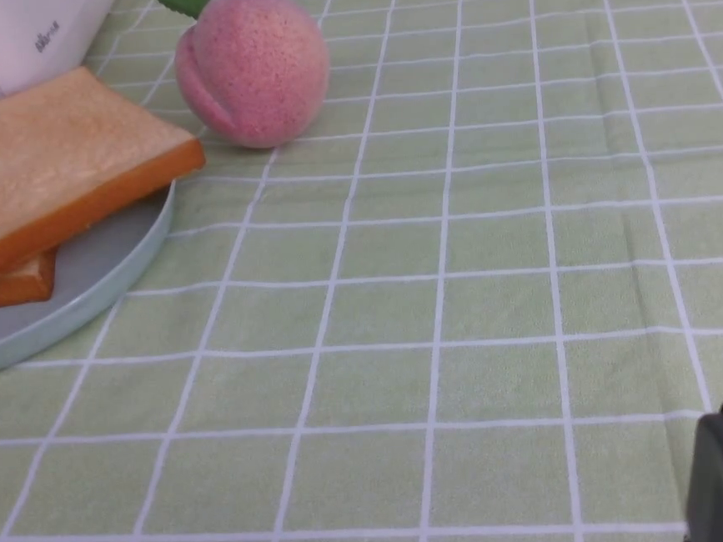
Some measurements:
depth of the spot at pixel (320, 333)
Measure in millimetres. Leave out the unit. 314
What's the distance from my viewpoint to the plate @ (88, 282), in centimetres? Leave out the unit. 36.4
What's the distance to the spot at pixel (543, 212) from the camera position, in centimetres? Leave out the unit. 34.1
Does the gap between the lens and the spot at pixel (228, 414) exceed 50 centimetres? nope
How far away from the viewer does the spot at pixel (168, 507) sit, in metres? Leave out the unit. 0.268
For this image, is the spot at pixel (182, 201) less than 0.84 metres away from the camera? yep
